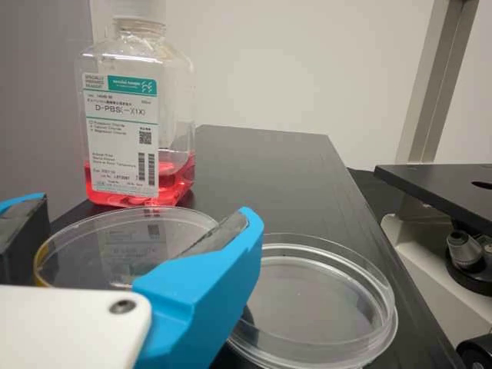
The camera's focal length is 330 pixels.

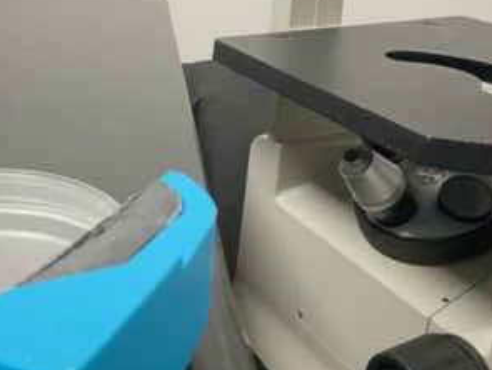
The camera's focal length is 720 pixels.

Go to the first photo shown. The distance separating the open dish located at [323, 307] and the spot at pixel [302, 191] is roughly 17 centimeters.
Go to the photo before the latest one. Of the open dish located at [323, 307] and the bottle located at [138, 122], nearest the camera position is the open dish.
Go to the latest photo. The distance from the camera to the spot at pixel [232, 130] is 66 centimeters.
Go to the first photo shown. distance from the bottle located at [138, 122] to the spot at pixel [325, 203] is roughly 18 centimeters
